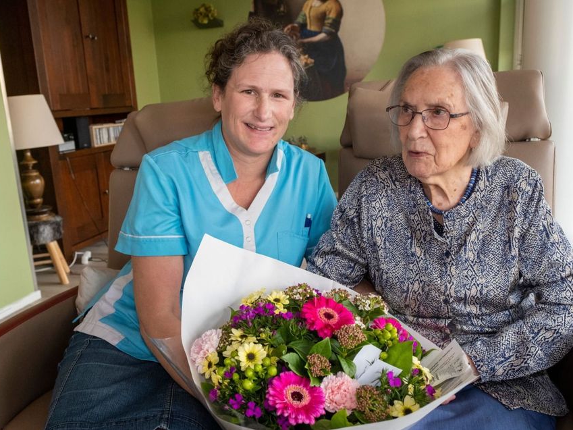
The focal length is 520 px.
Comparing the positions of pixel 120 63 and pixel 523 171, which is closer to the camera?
pixel 523 171

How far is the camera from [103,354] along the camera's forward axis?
47.7 inches

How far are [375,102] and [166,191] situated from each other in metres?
0.74

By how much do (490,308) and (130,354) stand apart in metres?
0.85

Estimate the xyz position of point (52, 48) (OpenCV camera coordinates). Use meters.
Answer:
(-1.70, -1.21, 3.81)

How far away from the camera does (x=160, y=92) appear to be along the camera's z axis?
5.56 metres

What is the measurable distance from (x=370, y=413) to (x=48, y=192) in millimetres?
3714

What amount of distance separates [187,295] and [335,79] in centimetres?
426

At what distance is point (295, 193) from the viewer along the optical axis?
4.50ft

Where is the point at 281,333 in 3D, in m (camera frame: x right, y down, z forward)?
(-0.01, 0.19, 0.83)

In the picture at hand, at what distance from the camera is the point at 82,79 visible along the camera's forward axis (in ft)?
13.6

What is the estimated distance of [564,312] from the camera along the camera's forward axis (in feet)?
3.59

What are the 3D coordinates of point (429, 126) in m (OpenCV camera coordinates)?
(0.32, -0.20, 1.16)

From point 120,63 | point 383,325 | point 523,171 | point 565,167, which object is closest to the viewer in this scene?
point 383,325

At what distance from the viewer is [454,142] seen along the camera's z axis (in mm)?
1158

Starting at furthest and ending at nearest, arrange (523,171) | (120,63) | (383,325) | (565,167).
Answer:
(120,63) → (565,167) → (523,171) → (383,325)

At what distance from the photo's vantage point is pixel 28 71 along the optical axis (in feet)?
12.2

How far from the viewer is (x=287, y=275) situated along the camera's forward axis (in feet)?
3.44

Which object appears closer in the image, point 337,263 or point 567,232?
point 337,263

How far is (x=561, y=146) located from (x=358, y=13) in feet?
10.1

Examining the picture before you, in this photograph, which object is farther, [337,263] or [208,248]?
[337,263]

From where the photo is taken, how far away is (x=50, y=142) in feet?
10.9

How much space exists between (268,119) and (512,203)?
0.59 m
